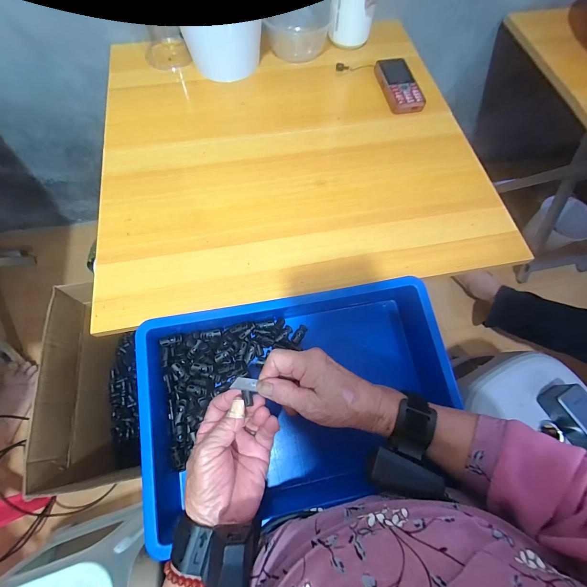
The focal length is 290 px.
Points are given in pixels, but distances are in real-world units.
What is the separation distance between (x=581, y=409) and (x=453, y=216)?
42.9cm

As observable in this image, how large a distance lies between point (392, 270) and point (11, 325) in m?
1.114

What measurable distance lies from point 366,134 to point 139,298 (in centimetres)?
44.3

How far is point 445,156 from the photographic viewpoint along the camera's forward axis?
0.488 meters

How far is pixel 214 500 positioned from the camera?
10.62 inches

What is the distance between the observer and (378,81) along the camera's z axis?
547 millimetres

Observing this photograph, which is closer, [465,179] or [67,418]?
[465,179]

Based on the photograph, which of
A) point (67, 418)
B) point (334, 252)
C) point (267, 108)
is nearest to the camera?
point (334, 252)

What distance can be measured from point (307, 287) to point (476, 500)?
28.7cm

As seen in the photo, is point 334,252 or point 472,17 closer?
point 334,252

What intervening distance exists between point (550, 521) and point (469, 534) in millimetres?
86

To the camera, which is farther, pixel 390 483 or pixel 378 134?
pixel 378 134

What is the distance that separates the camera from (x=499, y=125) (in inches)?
41.86

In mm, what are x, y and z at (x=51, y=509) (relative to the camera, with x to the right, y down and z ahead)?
(-581, 521, 703)

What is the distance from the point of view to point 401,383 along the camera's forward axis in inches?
15.81

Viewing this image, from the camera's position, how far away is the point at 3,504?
0.616m

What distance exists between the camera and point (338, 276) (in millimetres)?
395

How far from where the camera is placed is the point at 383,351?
422 millimetres

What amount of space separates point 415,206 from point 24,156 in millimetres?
972

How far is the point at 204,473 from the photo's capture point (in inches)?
10.75

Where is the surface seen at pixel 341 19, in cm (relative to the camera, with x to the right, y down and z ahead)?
(9.0, -51.5, 54.9)

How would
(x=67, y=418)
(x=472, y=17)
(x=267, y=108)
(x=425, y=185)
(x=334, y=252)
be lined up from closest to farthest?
(x=334, y=252)
(x=425, y=185)
(x=267, y=108)
(x=67, y=418)
(x=472, y=17)

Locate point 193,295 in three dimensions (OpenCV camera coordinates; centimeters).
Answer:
(-13.2, 0.2, 38.4)
